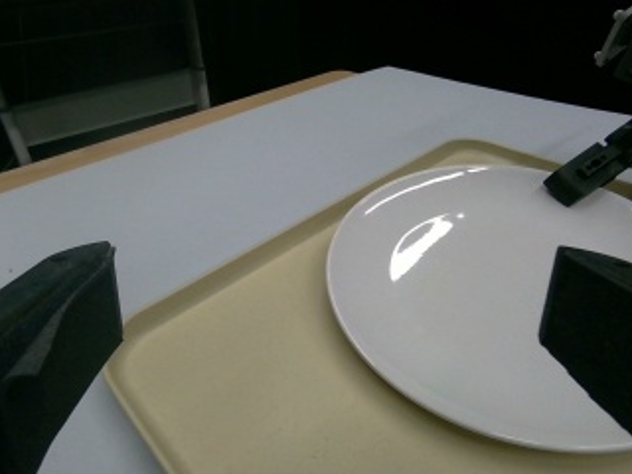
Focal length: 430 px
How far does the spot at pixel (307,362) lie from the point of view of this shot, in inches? 8.8 inches
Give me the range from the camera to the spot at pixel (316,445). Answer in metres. 0.188 metres
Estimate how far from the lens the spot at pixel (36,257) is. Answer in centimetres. 29.2 centimetres
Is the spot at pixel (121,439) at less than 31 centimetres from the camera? yes
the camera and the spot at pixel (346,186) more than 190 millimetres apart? yes
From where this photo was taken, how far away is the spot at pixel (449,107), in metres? 0.536 metres
